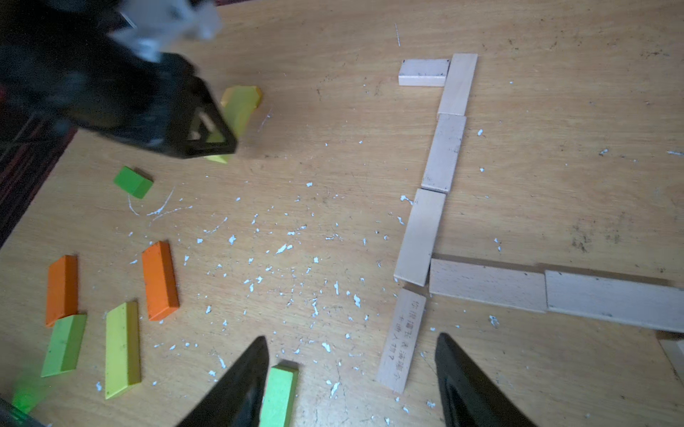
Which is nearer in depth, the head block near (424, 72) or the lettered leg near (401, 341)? lettered leg
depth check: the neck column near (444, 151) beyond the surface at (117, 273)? No
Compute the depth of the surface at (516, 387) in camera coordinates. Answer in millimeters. 189
